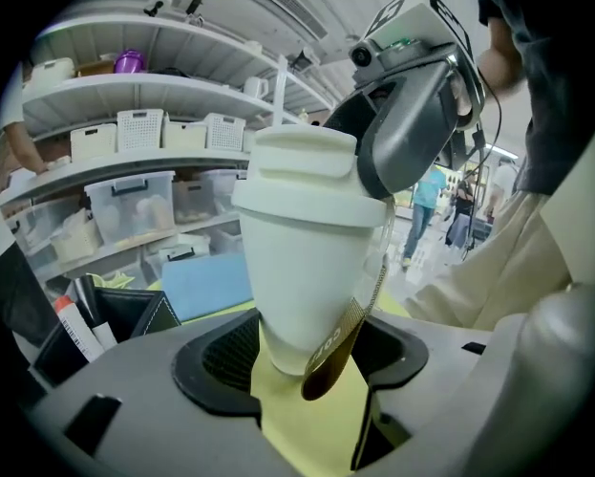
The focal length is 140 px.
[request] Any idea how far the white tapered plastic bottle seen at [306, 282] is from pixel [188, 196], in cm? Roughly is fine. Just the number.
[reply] 90
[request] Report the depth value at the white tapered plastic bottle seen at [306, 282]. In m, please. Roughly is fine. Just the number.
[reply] 0.07
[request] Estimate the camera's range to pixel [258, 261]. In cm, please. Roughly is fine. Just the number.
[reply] 8
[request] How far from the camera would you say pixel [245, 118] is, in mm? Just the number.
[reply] 1072
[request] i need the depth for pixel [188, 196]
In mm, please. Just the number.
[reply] 681
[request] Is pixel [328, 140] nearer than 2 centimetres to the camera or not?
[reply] No
